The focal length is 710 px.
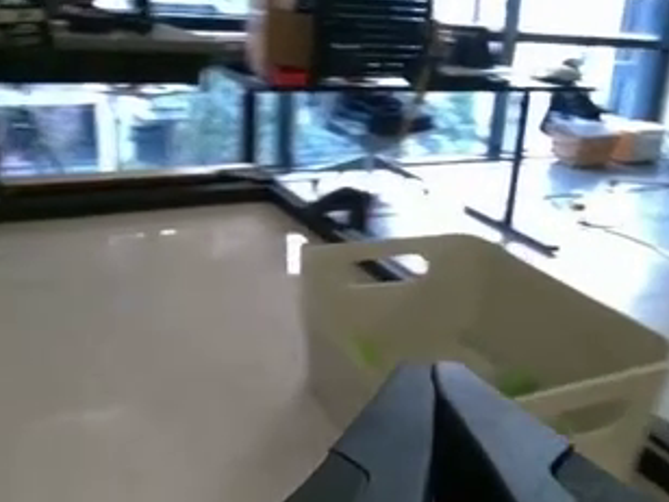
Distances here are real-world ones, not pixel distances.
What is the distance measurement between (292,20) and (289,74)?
0.569ft

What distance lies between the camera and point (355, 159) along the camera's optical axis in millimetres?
3951

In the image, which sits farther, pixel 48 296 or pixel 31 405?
pixel 48 296

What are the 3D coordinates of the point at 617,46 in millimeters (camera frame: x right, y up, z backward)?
(1989, 1432, -4866)

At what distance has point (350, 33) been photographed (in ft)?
7.83

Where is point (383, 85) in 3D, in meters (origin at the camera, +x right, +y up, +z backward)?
(0.176, 0.581, -2.498)

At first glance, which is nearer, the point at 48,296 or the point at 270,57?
the point at 48,296

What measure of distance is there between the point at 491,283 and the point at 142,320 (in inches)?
9.87

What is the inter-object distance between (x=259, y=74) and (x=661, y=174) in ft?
11.33

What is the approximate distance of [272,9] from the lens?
2.33 m

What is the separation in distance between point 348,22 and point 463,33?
681 millimetres

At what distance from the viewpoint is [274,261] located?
643 millimetres

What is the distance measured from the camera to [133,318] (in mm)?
517

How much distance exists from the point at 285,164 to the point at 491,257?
3426 mm

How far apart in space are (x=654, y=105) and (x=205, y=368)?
17.963 feet

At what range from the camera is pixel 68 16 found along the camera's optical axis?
108.8cm

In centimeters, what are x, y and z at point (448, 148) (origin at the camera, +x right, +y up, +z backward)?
(70.6, 62.7, -433.4)

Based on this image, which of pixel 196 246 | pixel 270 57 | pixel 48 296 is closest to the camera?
pixel 48 296

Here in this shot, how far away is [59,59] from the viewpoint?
1.02m

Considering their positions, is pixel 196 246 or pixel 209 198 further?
pixel 209 198

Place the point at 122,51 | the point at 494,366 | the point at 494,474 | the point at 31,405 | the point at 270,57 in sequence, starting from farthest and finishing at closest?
the point at 270,57 → the point at 122,51 → the point at 494,366 → the point at 31,405 → the point at 494,474

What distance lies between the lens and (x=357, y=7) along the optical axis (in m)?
2.37

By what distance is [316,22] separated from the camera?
7.688 ft
